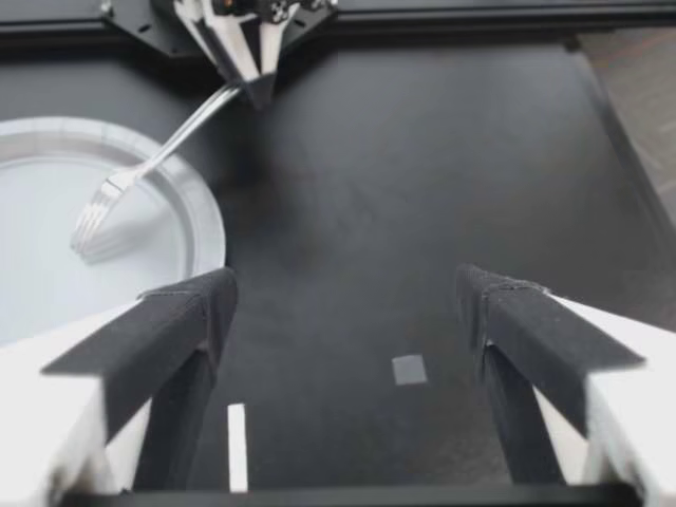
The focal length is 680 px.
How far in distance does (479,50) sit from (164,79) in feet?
0.849

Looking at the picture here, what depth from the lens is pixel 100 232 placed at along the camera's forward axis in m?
0.444

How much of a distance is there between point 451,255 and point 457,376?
0.087 meters

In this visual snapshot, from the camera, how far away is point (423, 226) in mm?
461

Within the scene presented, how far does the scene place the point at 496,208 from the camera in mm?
472

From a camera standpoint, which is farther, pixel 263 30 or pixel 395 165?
pixel 395 165

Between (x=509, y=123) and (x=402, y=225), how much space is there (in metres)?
0.132

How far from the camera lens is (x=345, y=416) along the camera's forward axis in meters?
0.384

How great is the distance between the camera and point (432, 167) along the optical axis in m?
0.492

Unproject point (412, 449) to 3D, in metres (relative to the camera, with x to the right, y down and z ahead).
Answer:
(0.030, 0.111, 0.374)

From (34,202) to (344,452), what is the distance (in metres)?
0.270

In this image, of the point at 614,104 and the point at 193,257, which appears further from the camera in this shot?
the point at 614,104

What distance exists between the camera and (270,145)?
49.8cm

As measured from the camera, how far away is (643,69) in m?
0.601

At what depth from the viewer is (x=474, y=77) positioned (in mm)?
547

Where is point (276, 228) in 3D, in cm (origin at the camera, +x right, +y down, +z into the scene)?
(-5.6, -1.4, 45.6)

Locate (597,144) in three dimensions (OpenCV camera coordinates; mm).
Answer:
(180, -80, 509)

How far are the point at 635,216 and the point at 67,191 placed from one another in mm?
394

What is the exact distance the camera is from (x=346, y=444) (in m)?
0.375

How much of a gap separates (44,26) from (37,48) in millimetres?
20

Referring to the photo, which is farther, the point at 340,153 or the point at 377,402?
the point at 340,153
